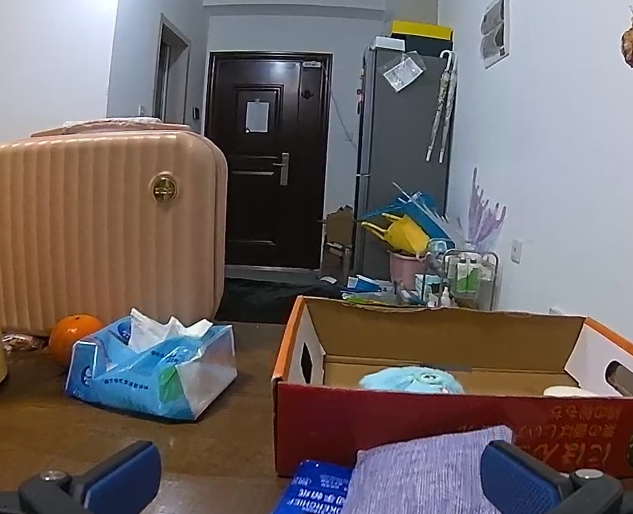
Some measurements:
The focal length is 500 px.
point x=407, y=169 depth (from camera) = 3038 millimetres
front-most of point x=54, y=340, point x=530, y=304 = point x=54, y=340
point x=193, y=317 camera distance = 518 millimetres
point x=390, y=397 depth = 293 millimetres
